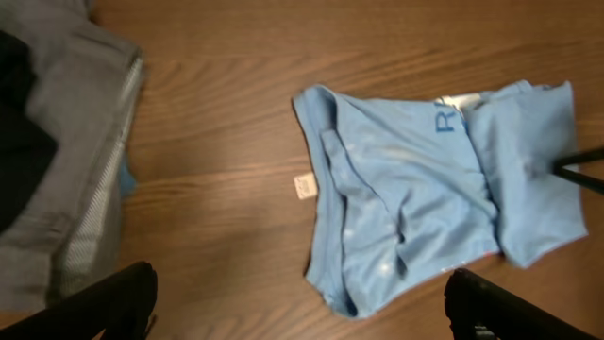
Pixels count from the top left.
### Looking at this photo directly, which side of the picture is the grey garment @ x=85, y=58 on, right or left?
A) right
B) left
B) left

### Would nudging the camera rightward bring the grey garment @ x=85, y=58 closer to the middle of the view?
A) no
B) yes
A) no

